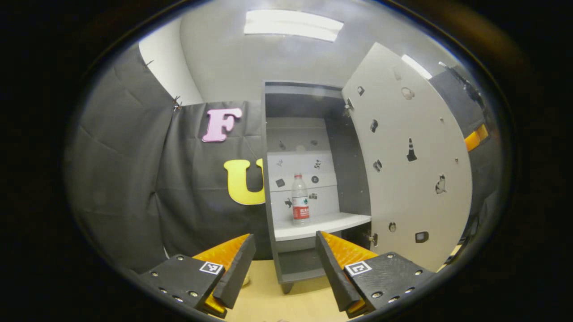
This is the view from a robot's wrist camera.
What is the Euclidean distance between the surface at (259, 260) and the surface at (206, 83)?

2835 millimeters.

the depth at the surface at (308, 126)?

850 millimeters.

How far into the scene is the surface at (331, 87), counting from the camera?

602 millimeters.

Guess how far the surface at (206, 83) is from the lens.

1847 millimeters.

